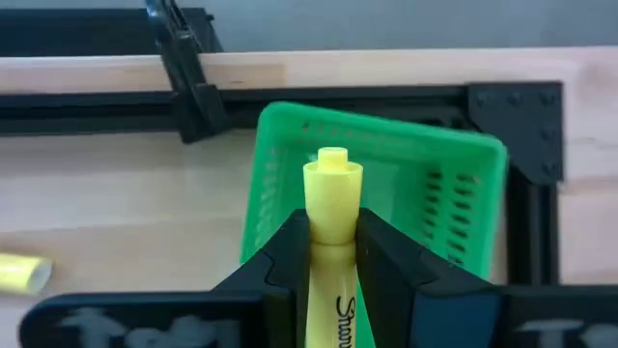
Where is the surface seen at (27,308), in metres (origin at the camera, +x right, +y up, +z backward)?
(-0.159, -0.078, -0.177)

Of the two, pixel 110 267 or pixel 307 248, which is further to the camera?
pixel 110 267

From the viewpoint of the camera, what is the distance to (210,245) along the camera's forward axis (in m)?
0.186

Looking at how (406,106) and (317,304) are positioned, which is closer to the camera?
(317,304)

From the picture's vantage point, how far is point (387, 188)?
17.9 cm

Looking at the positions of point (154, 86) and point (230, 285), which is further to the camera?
point (154, 86)

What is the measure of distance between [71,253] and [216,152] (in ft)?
0.330

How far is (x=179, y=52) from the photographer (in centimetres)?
15.2

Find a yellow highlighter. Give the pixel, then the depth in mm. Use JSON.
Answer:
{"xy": [332, 197], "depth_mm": 87}

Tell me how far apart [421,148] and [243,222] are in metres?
0.108

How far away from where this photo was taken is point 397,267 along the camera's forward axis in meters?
0.068

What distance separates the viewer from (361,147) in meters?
0.164

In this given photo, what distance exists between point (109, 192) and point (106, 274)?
0.047m

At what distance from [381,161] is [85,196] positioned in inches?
6.67

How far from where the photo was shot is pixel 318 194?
8.8 cm

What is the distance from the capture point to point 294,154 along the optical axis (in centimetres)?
17.4

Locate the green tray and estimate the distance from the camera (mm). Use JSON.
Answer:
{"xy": [454, 184], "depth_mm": 158}

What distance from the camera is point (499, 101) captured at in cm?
17.2

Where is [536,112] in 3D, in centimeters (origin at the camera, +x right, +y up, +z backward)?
(12.9, 3.3, -17.5)
